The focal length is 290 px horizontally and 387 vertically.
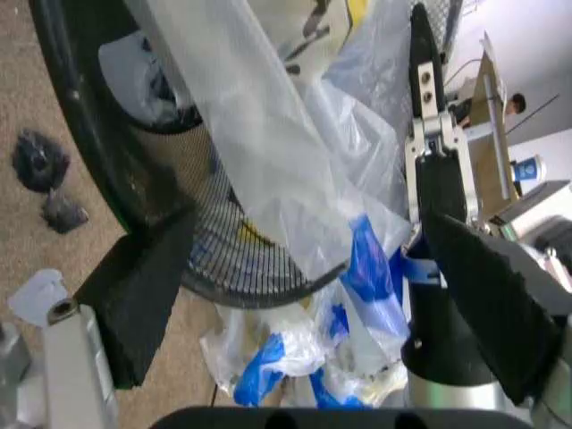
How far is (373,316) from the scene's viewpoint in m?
0.155

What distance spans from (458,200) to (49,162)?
0.484m

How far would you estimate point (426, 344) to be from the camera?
0.669ft

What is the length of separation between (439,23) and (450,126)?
0.065m

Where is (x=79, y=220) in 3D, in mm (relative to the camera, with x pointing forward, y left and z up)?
(413, 297, 1)

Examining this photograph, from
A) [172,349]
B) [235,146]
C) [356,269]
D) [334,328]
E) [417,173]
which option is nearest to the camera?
[235,146]

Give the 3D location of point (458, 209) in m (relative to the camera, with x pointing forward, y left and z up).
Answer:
(0.176, -0.105, 0.005)

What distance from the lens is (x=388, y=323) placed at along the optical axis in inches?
6.20

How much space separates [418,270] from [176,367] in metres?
0.459

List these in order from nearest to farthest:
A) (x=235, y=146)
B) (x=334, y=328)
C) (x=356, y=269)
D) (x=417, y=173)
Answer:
1. (x=235, y=146)
2. (x=356, y=269)
3. (x=417, y=173)
4. (x=334, y=328)

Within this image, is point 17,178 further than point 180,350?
No

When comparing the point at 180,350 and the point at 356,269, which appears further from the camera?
the point at 180,350

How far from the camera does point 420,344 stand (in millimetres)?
208

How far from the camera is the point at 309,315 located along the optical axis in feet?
2.154

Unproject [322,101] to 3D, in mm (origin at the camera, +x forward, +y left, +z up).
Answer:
(158, -20, 49)

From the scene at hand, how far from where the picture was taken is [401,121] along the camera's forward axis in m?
0.209

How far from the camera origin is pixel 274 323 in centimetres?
53.4

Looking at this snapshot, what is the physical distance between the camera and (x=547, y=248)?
0.168 metres

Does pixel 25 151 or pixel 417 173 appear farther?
pixel 25 151

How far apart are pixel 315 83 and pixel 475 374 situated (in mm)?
172

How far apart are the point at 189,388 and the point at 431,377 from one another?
1.512 ft

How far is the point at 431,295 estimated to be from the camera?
20.2 centimetres

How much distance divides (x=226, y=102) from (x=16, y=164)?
1.364 ft
